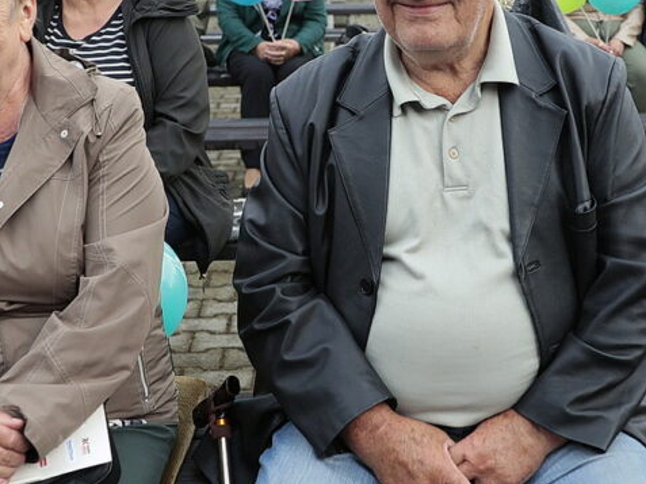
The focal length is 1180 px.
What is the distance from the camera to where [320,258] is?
235cm

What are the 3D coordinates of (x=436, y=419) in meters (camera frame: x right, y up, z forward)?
(0.22, -0.35, 2.29)

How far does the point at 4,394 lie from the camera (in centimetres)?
215

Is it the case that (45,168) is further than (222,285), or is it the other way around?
(222,285)

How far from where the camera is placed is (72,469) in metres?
2.14

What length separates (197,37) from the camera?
406 centimetres

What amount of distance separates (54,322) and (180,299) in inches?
41.7

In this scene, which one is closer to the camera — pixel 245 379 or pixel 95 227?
pixel 95 227

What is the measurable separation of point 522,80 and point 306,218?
0.50m

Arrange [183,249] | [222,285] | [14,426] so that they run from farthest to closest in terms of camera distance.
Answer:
[222,285], [183,249], [14,426]

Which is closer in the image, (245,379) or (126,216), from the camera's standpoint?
(126,216)

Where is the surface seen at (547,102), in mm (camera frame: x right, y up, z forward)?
(433, 269, 2278)

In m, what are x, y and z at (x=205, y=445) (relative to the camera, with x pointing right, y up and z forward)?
(-0.25, -0.43, 2.45)

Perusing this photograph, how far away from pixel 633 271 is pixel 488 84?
1.49ft

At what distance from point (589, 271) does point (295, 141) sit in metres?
0.63

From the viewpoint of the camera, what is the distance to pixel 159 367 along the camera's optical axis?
249 cm

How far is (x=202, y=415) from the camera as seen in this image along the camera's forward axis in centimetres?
247

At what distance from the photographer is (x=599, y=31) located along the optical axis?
21.2ft

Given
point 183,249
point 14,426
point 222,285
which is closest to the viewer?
point 14,426

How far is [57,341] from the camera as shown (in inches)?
87.2

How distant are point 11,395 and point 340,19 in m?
9.61

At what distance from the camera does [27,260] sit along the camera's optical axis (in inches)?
90.8

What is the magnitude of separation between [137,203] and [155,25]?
163 centimetres
